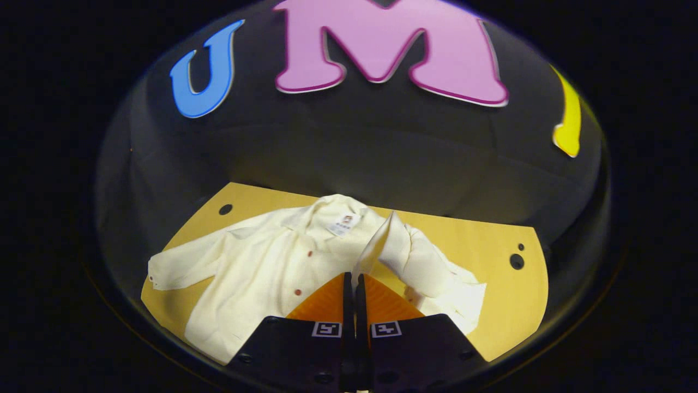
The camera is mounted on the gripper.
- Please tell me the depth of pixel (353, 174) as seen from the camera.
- approximately 15.1 inches
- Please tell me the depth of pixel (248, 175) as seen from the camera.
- approximately 17.9 inches
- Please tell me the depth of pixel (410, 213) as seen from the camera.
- approximately 16.7 inches
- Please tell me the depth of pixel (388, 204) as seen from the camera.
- approximately 17.3 inches
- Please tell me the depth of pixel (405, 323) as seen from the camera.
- approximately 2.6 inches
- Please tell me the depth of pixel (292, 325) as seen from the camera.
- approximately 2.5 inches
